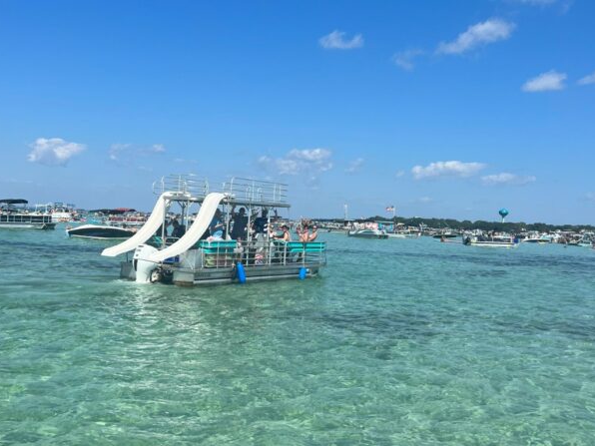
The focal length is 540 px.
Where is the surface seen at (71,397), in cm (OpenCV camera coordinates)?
(-423, 327, 999)

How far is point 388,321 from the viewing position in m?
19.4

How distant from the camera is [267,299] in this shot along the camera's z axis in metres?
22.6

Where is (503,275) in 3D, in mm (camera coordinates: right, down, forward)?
(17560, 4518, 45693)

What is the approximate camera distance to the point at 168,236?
27.5m

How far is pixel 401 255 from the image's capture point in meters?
71.2

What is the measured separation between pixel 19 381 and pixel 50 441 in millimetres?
3036

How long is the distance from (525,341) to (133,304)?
13661 millimetres

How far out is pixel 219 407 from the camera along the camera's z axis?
993 centimetres

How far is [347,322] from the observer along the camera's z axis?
18.8 metres

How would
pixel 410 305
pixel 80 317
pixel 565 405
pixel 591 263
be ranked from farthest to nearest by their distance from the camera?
pixel 591 263 > pixel 410 305 > pixel 80 317 > pixel 565 405

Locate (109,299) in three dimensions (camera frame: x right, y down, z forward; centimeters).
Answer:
(-729, 298, 2069)

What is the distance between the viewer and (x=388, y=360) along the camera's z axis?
13935 millimetres

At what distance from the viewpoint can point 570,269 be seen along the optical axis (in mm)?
58387

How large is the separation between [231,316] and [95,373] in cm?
733

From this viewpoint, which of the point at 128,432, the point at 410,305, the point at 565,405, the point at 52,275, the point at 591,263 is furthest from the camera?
the point at 591,263

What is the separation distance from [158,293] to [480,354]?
13.3 metres

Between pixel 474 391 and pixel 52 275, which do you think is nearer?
pixel 474 391

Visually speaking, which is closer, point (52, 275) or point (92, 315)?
point (92, 315)

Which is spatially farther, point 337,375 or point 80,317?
point 80,317

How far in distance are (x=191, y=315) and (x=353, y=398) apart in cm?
885

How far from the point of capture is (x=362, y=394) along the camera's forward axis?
36.5 ft

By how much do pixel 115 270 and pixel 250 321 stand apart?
1724cm
